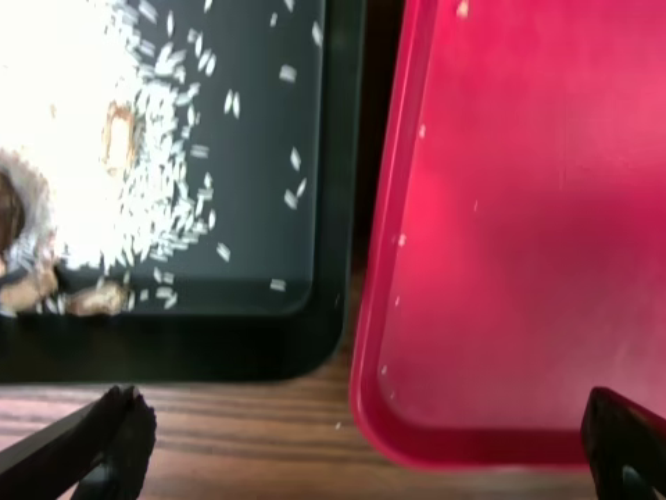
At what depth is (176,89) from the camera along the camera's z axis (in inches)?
6.74

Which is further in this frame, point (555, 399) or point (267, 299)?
point (555, 399)

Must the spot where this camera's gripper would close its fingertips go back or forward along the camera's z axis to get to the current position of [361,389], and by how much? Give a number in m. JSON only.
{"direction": "forward", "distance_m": 0.098}

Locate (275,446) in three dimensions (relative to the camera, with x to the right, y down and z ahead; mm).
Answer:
(-27, 94, 217)

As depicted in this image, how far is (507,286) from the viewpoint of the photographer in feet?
0.67

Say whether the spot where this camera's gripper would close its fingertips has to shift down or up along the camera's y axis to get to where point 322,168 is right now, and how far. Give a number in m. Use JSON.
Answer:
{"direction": "up", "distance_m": 0.067}

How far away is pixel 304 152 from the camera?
0.18m

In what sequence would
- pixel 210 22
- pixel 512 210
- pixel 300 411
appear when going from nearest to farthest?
pixel 210 22, pixel 512 210, pixel 300 411

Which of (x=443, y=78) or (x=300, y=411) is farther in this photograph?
(x=300, y=411)

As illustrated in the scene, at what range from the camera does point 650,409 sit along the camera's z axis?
0.23 meters

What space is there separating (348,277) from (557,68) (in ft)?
0.41

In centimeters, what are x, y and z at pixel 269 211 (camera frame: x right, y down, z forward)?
(-2.5, -1.6, 18.7)

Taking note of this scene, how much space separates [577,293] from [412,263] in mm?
85

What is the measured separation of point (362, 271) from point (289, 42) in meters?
0.10

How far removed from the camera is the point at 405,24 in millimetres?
159

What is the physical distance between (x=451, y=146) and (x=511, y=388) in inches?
4.85

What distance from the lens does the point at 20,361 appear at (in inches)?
6.72

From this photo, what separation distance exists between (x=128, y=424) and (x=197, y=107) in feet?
0.40

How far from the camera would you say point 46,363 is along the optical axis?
171mm

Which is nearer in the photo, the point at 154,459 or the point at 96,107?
the point at 96,107

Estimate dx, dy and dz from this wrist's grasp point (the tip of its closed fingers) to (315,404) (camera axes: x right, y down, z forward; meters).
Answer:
(-0.014, 0.039, 0.118)

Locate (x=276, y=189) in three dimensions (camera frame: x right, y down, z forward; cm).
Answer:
(-2.2, -2.4, 18.4)

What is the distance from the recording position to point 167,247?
0.19 metres

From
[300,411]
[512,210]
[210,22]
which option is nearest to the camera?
[210,22]

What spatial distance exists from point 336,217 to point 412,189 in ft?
0.13

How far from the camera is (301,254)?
0.632ft

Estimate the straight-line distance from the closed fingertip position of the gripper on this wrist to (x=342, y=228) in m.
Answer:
0.08
